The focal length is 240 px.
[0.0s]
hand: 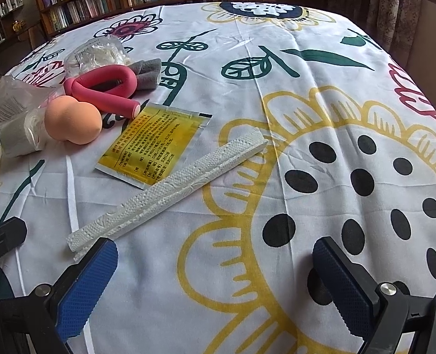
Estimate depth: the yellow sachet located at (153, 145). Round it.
approx. 16 cm
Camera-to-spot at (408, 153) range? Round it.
approx. 14 cm
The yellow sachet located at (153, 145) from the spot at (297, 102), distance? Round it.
approx. 12 cm
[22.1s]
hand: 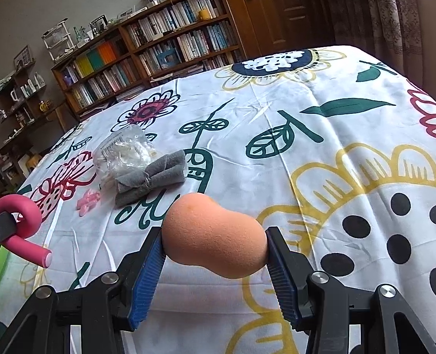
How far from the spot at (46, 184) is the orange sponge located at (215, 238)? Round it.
approx. 40 cm
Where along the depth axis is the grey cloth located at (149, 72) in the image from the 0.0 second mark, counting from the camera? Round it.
approx. 20 cm
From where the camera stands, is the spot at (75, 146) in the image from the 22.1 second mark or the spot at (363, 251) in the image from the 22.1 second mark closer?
the spot at (363, 251) in the image from the 22.1 second mark
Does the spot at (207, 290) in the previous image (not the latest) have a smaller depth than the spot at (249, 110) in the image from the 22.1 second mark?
yes
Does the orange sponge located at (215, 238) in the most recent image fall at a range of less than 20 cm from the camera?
yes
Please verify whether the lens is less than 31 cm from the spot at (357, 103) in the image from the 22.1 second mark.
yes
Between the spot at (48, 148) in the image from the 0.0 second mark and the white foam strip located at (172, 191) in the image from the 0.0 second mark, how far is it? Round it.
approx. 14 cm
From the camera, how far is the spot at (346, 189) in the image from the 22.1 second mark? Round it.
approx. 16 cm
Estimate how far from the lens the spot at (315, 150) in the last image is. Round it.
approx. 20 cm
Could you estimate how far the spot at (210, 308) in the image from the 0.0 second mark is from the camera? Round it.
approx. 10 cm
